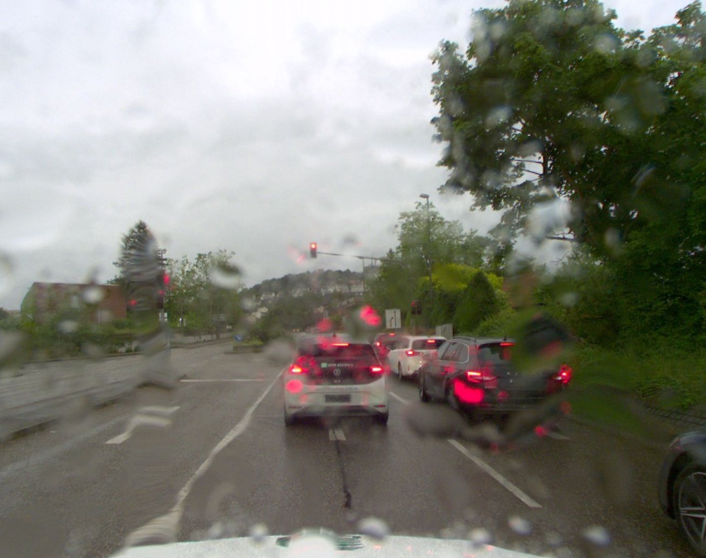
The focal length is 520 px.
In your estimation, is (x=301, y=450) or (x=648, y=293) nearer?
(x=301, y=450)

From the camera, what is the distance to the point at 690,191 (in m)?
10.8

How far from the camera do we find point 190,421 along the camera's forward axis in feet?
29.6

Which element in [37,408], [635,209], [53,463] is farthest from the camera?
[635,209]

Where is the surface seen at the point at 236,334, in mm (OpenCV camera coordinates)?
(-8615, 4025, 37330)

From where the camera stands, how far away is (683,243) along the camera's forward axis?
37.3 ft

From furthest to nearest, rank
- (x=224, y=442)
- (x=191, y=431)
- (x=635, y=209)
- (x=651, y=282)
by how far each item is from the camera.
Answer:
1. (x=635, y=209)
2. (x=651, y=282)
3. (x=191, y=431)
4. (x=224, y=442)

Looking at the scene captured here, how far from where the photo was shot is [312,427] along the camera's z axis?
818cm

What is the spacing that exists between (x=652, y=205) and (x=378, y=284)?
155ft

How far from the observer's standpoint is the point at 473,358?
8298 mm

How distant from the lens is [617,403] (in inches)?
394

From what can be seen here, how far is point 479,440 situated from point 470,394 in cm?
95

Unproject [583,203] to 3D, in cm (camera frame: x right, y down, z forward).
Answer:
(560, -176, 1371)

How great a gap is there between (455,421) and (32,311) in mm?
80241

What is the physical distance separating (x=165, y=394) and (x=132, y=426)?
15.4ft

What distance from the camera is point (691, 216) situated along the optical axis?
10.6 metres

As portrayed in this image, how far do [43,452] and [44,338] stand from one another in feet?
137

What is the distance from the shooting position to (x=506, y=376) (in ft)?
26.1

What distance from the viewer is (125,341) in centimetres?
4575

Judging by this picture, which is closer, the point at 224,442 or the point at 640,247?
the point at 224,442

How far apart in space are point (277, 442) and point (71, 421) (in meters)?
4.21

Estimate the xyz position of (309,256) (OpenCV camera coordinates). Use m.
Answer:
(-2.74, -1.27, 32.05)

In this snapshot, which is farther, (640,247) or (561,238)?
(561,238)
